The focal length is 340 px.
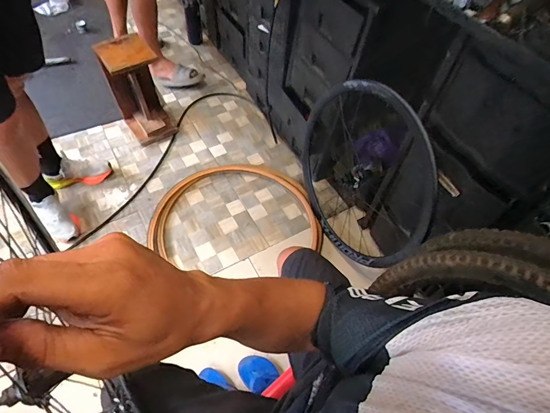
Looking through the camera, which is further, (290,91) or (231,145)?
(231,145)

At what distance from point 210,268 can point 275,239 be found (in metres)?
0.28

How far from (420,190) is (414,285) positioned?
0.29 metres

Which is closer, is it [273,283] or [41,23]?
[273,283]

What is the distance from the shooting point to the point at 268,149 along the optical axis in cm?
164.7

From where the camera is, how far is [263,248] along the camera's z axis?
134.8 cm

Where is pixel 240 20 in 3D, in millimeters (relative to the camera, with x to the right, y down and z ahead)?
(-164, -894, 1660)

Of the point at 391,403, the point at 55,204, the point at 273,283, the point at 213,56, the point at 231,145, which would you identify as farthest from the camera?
the point at 213,56

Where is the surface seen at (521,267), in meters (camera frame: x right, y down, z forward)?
(0.499, 0.124, 0.697)

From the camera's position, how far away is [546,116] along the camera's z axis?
0.78 m

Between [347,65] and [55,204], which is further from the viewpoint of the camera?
[55,204]

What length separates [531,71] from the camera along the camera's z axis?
2.162 ft

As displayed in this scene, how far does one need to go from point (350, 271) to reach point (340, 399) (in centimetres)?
104.0

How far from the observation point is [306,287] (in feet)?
1.33

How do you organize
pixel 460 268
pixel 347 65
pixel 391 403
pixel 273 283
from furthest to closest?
pixel 347 65
pixel 460 268
pixel 273 283
pixel 391 403

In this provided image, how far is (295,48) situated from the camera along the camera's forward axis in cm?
131.8

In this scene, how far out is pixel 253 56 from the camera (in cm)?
170.8

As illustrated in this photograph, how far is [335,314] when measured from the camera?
1.212 feet

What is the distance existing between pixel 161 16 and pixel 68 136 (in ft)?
3.67

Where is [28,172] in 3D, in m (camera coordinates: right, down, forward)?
(-0.792, -0.108, 1.108)

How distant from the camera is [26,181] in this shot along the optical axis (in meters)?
1.10

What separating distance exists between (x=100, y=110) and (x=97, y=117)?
0.140 ft

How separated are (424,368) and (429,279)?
61.6 cm
